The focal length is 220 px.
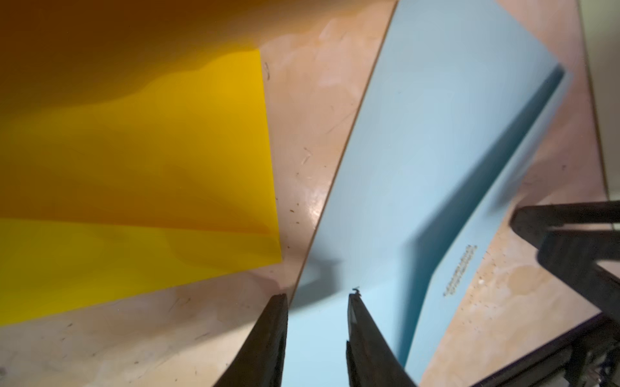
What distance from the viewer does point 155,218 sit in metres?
0.074

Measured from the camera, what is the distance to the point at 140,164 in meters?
0.068

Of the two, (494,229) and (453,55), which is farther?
(494,229)

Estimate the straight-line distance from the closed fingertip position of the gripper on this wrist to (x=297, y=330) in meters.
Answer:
0.023

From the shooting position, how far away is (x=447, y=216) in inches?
4.54

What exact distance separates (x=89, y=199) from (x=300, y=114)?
0.072m

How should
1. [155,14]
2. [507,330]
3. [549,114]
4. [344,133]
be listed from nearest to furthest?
[155,14] < [344,133] < [549,114] < [507,330]

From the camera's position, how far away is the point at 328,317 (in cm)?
11.2

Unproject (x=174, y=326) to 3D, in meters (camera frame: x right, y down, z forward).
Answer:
(-0.057, 0.054, 0.089)

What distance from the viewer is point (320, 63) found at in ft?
0.253

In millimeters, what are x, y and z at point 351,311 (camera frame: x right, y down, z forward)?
(16, 47, 87)

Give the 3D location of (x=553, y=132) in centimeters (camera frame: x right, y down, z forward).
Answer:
(13.5, -2.8, 12.1)

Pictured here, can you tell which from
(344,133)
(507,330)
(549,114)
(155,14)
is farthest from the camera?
(507,330)

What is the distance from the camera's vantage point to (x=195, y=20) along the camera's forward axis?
63mm

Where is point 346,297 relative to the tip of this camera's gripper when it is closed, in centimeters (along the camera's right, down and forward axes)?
(1.7, 0.3, 1.6)

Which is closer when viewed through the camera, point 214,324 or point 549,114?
point 214,324

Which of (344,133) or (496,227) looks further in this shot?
(496,227)

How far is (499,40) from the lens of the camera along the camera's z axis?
0.095 m

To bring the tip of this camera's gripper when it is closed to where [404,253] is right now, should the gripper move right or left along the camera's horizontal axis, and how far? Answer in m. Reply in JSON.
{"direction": "right", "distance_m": 0.048}

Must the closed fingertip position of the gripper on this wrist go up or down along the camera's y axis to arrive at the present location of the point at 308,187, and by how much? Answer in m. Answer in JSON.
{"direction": "up", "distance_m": 0.050}

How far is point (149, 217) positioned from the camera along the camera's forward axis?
0.073 m

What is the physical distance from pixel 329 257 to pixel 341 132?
5.4 centimetres

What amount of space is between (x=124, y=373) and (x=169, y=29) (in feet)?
0.402

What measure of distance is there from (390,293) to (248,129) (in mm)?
108

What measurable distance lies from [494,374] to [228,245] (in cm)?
24.3

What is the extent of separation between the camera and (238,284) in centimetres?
9.2

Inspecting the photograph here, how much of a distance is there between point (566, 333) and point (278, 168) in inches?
11.90
